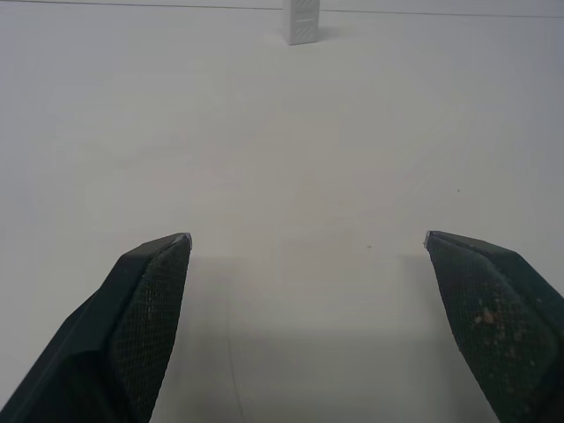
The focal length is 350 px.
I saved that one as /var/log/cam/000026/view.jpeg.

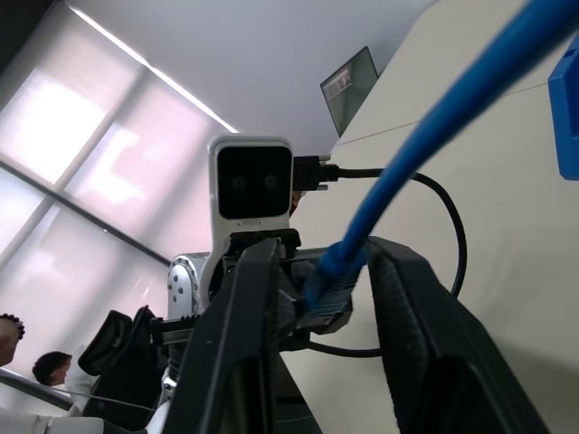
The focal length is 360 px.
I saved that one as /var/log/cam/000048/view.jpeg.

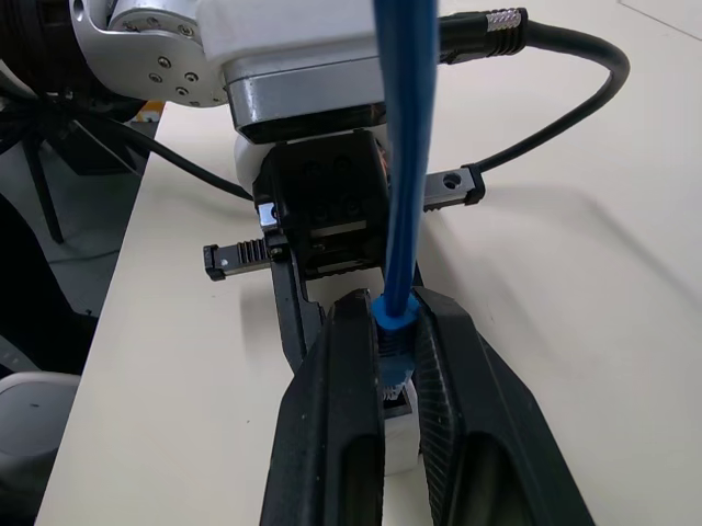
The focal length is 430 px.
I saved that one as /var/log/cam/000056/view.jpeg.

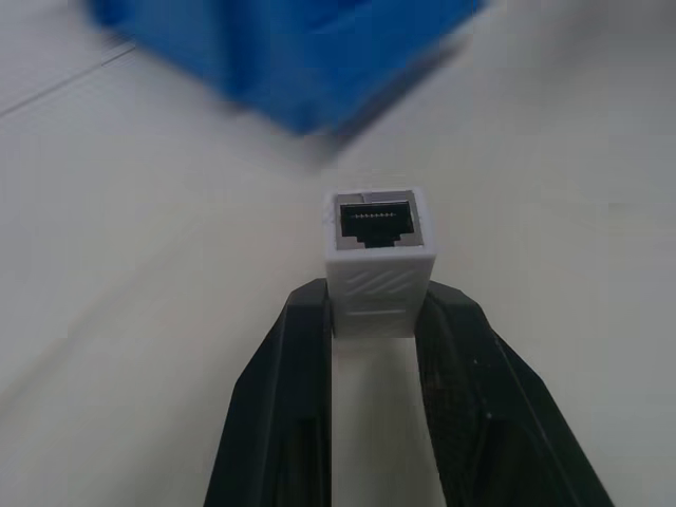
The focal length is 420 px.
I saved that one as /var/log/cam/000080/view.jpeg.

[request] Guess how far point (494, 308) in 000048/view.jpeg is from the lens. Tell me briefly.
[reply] Its depth is about 9.4 inches.
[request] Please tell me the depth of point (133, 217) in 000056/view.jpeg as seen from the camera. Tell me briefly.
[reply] 9.5 inches from the camera.
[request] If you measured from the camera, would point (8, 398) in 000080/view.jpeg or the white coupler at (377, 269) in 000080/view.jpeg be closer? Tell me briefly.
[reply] The white coupler at (377, 269) in 000080/view.jpeg.
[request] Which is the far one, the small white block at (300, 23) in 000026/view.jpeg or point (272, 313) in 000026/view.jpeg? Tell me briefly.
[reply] The small white block at (300, 23) in 000026/view.jpeg is the farther one.
